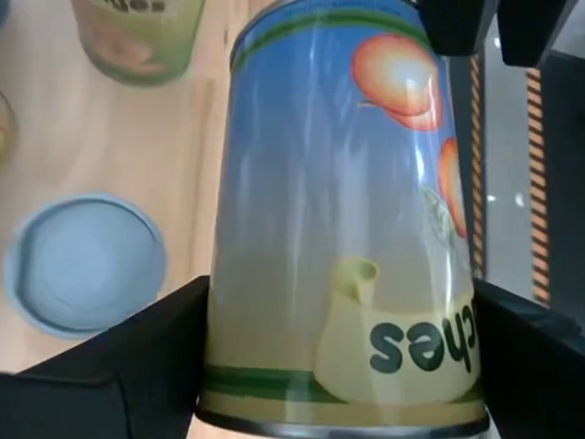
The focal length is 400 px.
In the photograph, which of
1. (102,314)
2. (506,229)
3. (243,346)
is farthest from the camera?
(506,229)

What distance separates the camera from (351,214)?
8.5 cm

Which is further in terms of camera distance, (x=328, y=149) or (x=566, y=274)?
(x=566, y=274)

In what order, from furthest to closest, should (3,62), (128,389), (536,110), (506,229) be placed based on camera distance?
(536,110)
(506,229)
(3,62)
(128,389)

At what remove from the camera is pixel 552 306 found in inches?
71.06

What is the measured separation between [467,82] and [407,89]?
1903 millimetres

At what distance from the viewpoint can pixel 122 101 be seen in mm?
244

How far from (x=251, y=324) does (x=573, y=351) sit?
0.058 metres

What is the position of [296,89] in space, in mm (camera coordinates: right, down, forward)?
(1, -31, 95)

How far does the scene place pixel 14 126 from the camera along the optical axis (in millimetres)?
221

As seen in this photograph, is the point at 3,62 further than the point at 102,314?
Yes

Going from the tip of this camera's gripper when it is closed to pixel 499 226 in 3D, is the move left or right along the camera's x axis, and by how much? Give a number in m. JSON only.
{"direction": "right", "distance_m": 0.907}

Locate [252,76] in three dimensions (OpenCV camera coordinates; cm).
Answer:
(-1.0, -3.7, 10.2)

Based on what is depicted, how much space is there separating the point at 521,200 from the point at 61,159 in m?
1.976

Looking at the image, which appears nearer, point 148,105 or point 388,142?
point 388,142

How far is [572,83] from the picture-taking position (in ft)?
6.728

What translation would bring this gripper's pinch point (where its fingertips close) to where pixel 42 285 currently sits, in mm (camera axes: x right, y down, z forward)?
(-124, 10, 67)

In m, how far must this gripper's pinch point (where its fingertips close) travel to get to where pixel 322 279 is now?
0.031

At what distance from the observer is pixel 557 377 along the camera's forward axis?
0.066m

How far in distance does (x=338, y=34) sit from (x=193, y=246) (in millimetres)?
183

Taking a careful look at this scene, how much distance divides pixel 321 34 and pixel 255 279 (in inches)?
2.42

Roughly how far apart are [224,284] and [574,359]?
68 mm

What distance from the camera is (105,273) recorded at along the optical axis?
0.187 m

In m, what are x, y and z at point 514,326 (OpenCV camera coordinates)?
(0.044, 0.021, 0.077)

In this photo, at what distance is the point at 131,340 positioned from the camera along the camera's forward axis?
2.68 inches

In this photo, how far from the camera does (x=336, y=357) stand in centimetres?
7.4

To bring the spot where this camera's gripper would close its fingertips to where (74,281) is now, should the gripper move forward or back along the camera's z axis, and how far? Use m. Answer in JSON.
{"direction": "forward", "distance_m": 0.073}
